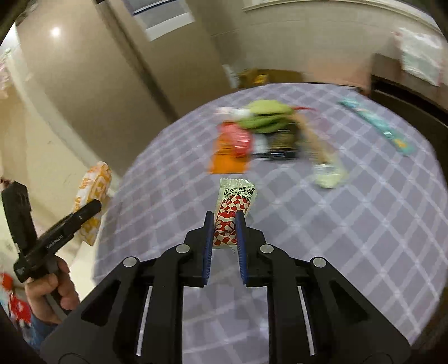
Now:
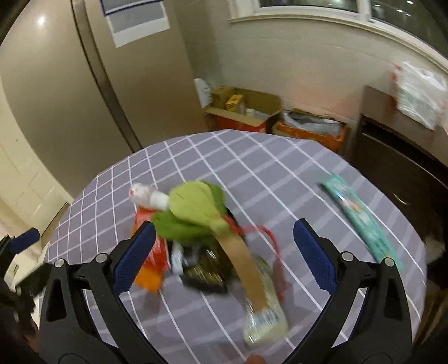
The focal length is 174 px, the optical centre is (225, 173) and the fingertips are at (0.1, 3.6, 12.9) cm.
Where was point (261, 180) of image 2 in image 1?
[301, 104]
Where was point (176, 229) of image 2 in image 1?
[259, 121]
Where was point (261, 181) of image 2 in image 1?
[301, 105]
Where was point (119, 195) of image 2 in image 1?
[195, 131]
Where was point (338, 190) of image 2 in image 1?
[352, 103]
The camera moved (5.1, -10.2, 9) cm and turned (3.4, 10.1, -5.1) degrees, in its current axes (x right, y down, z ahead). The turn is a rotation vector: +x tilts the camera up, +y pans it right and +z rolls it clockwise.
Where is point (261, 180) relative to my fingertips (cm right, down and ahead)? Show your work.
Same point in image 1: (301, 104)
Lens distortion: too large to triangulate
Depth by eye ≈ 20.2 cm
Right of the camera = (x - centre x) * depth / focal length = (261 - 225) * 20.2 / 174 = 4.2 cm
Down from the camera = (y - centre y) * depth / focal length = (180 - 173) * 20.2 / 174 = 0.8 cm
Offset = (right, down, depth) - fingertips = (4.2, 0.8, 20.2) - (0.1, 3.6, 12.9) = (4.1, -2.8, 7.3) cm
Between the fingers? no
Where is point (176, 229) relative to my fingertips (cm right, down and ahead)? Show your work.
Same point in image 1: (259, 121)
Lens distortion: too large to triangulate
Depth by eye ≈ 14.0 cm
Right of the camera ≈ -4.2 cm
Down from the camera ≈ 4.9 cm
Offset = (right, down, depth) - fingertips = (-4.2, 4.9, 14.0) - (0.1, 3.6, 12.9) = (-4.3, 1.3, 1.1) cm
Between the fingers? maybe
